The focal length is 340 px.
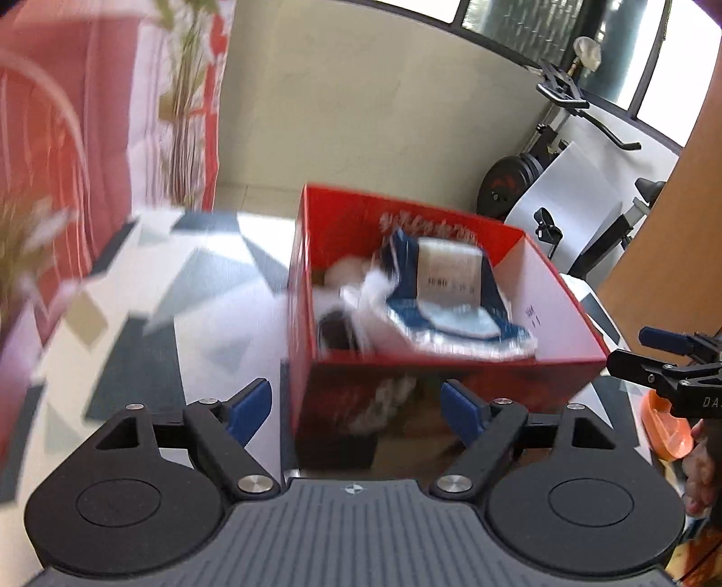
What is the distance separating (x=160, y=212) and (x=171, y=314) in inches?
9.08

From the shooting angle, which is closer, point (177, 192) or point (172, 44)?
point (172, 44)

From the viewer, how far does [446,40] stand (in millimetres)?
1179

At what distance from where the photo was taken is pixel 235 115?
1330 millimetres

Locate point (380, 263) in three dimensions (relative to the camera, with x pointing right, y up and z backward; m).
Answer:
(0.026, 0.045, -0.355)

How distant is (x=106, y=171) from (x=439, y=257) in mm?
441

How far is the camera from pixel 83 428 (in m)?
0.217

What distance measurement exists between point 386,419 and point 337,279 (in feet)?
0.615

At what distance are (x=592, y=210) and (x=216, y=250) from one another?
1389mm

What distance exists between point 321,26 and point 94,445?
161.6 cm

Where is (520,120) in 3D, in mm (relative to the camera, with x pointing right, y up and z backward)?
(907, 1010, -1489)

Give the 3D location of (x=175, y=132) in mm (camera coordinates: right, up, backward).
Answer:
(-330, 318, -497)

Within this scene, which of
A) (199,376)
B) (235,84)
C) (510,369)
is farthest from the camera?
(235,84)

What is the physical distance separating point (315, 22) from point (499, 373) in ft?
5.081

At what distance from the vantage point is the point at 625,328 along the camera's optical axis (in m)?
0.589

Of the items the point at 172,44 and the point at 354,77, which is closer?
the point at 172,44

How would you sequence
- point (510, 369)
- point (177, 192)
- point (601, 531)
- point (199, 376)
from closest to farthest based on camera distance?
point (601, 531)
point (510, 369)
point (199, 376)
point (177, 192)

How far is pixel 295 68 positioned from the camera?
3.994ft

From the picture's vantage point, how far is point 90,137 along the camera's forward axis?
26.6cm

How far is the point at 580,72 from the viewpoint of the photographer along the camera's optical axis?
125.2cm

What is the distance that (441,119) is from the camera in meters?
1.484

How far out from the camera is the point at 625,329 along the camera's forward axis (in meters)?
0.589
